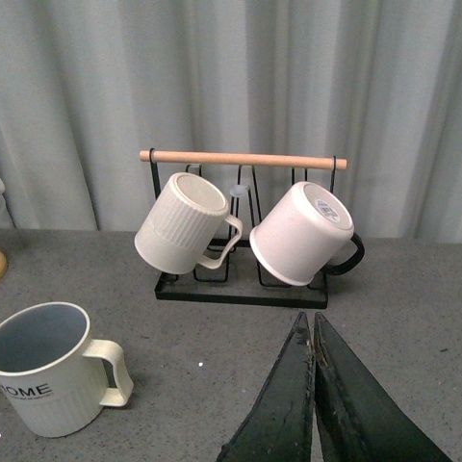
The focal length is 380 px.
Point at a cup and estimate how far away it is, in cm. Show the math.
Position in the image: (42, 356)
Opposite edges: (20, 312), (94, 416)
Apparent span = sqrt((94 - 20)^2 + (416 - 312)^2) = 128 px
Actual span ≈ 11.7 cm
Depth = focal length * actual span / apparent span = 380 * 11.7 / 128 = 34.7 cm
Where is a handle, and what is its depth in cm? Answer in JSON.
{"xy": [107, 350], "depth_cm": 32.4}
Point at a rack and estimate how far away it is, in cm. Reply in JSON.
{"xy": [242, 283], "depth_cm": 53.5}
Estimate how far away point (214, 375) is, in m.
0.41
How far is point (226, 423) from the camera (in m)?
0.36
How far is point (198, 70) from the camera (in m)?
0.54
